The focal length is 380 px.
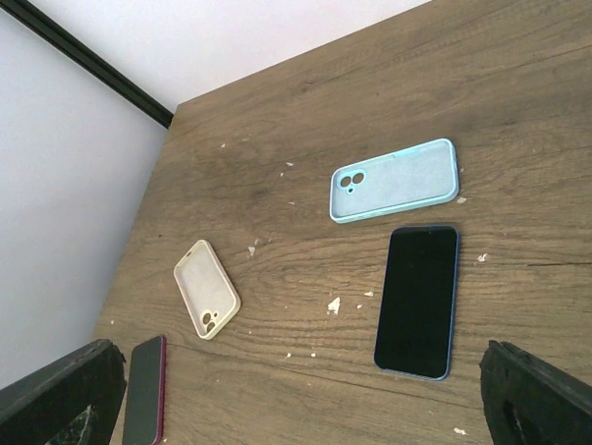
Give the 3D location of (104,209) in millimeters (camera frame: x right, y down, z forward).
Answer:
(-401, -27, 798)

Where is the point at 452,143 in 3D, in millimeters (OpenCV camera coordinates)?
(170, -85, 416)

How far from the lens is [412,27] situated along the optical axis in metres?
0.545

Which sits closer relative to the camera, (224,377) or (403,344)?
(403,344)

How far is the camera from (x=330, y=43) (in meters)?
0.644

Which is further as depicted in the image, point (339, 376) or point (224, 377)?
point (224, 377)

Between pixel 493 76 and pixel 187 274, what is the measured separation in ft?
1.625

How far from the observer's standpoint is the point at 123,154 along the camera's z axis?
84.2 cm

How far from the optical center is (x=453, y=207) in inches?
15.59

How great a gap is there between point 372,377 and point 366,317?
59 mm

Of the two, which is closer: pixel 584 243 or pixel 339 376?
pixel 584 243

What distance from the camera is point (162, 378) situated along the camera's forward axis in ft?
1.739

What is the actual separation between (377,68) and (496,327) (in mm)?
388

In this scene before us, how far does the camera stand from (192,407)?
0.482 meters

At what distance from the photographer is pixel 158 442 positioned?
1.605ft

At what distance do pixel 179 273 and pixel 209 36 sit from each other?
1.388 feet

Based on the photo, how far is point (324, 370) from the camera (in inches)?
15.80
